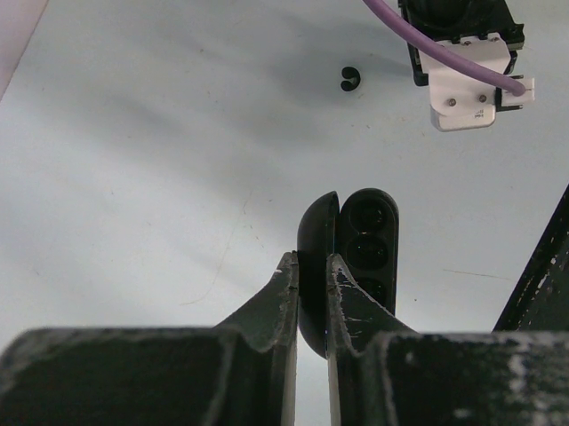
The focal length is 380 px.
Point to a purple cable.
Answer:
[438,49]

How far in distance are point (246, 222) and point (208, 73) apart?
0.196 meters

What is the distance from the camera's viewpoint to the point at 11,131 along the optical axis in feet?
1.860

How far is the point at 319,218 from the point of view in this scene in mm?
140

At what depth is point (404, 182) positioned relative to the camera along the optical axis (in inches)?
16.45

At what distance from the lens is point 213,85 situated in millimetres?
488

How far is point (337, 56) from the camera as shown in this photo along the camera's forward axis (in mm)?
447

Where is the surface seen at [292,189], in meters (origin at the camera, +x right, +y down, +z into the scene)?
(0.010, -0.028, 0.452)

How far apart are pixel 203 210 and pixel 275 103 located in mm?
158

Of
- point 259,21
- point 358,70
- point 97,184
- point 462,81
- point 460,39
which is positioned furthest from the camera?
point 97,184

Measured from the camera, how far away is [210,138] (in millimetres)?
485

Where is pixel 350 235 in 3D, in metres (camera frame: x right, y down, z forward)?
(0.026, 0.009, 0.147)

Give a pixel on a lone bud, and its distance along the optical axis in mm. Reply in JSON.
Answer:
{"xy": [350, 79], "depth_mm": 438}

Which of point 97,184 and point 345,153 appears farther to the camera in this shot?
point 97,184

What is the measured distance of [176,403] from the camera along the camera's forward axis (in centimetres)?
3.2

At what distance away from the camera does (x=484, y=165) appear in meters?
0.396

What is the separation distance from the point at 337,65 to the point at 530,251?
29.9cm

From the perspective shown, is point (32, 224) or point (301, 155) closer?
point (301, 155)

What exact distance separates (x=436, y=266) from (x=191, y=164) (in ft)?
1.039
